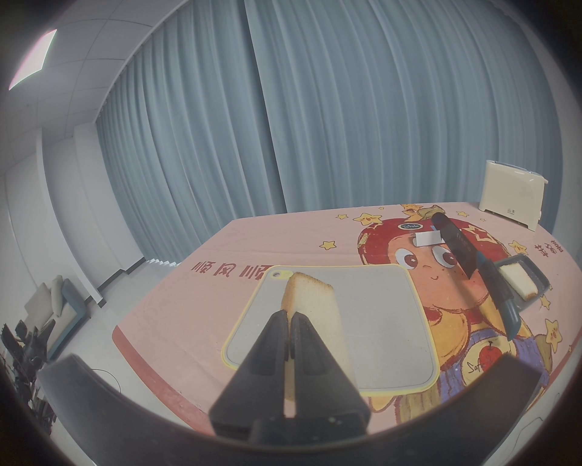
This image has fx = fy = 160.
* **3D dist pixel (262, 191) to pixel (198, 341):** 40.4 inches
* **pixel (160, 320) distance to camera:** 8.8 inches
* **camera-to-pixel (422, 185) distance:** 31.5 inches
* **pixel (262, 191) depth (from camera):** 43.3 inches
